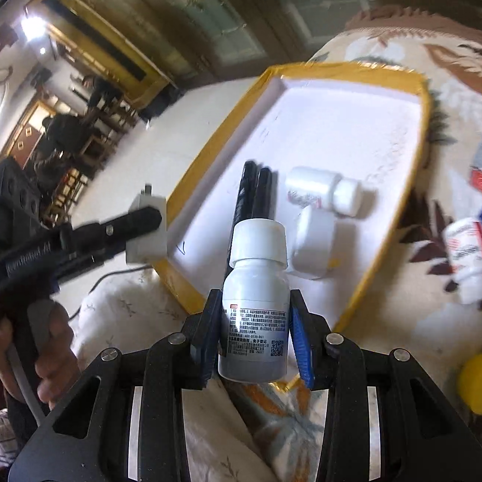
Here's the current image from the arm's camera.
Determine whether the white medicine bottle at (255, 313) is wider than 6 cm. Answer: No.
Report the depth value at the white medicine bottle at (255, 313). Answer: Roughly 9.6 cm.
